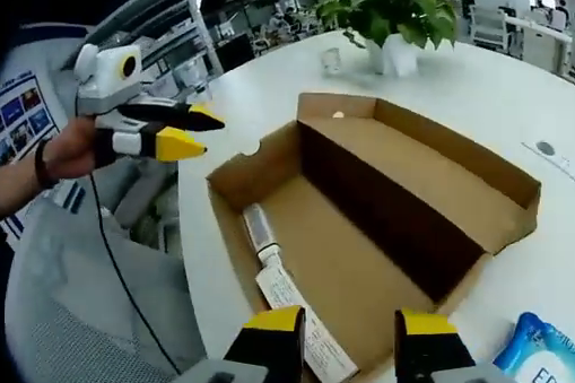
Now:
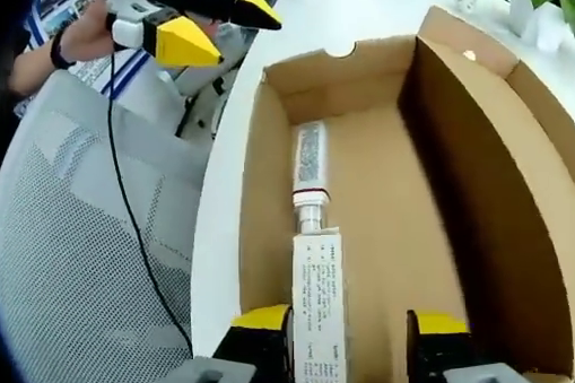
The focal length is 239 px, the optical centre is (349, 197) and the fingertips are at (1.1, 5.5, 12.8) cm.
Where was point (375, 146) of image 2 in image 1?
[299, 207]
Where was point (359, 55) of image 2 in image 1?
[265, 149]
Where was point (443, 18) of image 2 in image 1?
[311, 99]
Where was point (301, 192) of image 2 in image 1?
[261, 251]
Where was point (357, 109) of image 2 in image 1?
[277, 187]
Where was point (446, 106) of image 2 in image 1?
[336, 160]
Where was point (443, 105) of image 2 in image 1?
[334, 159]
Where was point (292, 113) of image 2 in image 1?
[234, 205]
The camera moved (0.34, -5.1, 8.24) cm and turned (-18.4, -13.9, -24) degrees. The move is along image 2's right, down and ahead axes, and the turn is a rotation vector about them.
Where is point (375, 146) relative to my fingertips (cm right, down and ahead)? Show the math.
Match in image 1: (299, 207)
Lens distortion: small
With the camera's turn undone = (299, 207) rotated by (18.4, 13.9, 24) degrees = (372, 121)
Shift in y = 121 − 146 = -25 px
Pixels from centre = 121 − 197 = -76 px
Depth = (focal length × move down − pixels from centre × move ahead) ÷ shift = (239 × (-5.1) − (-76) × 8.24) ÷ (-25) = (-1218.9 − (-626.24)) ÷ (-25) = -592.66 ÷ (-25) = 23.7 cm
Right of the camera ≈ 2.7 cm
Down from the camera ≈ -5.2 cm
Offset = (right, down, depth) − fingertips = (2.7, -5.2, 23.7) − (1.1, 5.5, 12.8) = (1.6, -10.7, 10.9) cm
Between the fingers? no
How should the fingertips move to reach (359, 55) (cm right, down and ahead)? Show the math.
Match in image 1: (265, 149)
Lens distortion: too large to triangulate
Depth by eye ≈ 19.8 cm
Right of the camera ≈ 1.0 cm
Down from the camera ≈ -13.4 cm
Offset = (right, down, depth) − fingertips = (1.0, -13.4, 19.8) − (1.1, 5.5, 12.8) = (-0.1, -18.9, 7.0) cm
Between the fingers? no
